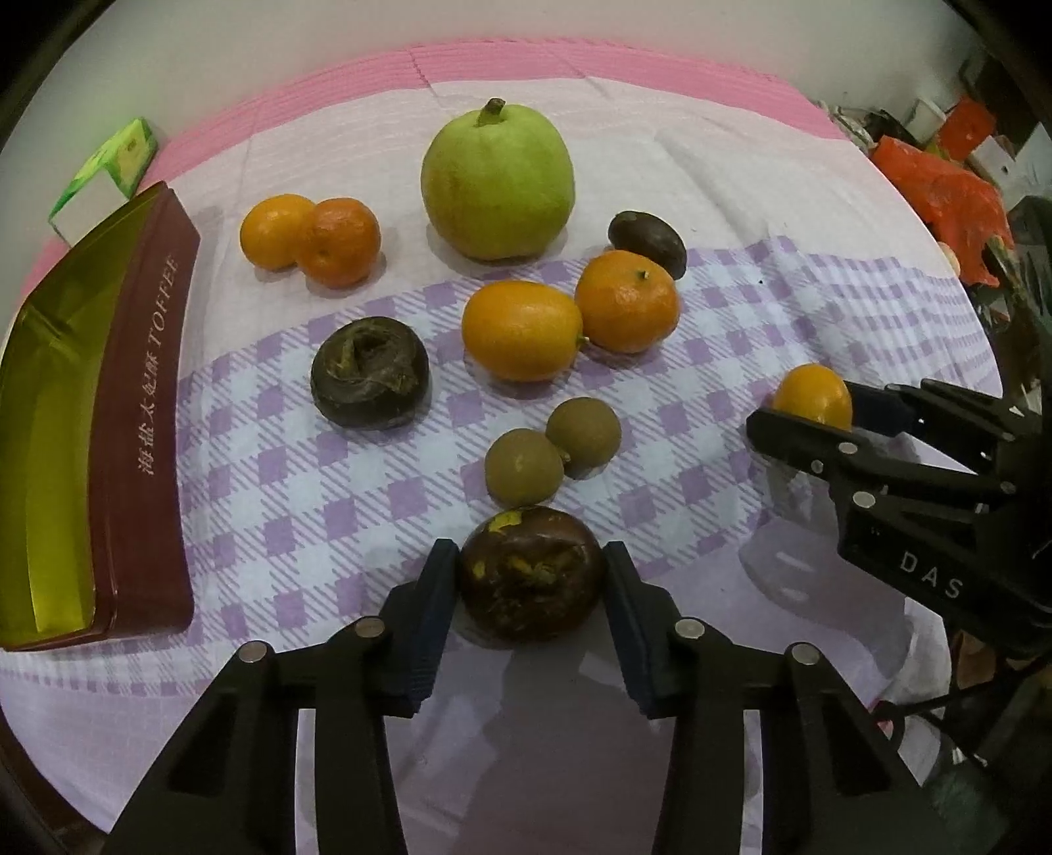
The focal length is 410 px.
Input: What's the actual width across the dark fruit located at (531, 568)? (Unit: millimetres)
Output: Probably around 41 mm.
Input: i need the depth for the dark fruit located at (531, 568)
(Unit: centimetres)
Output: Roughly 10.3 cm from the viewpoint.
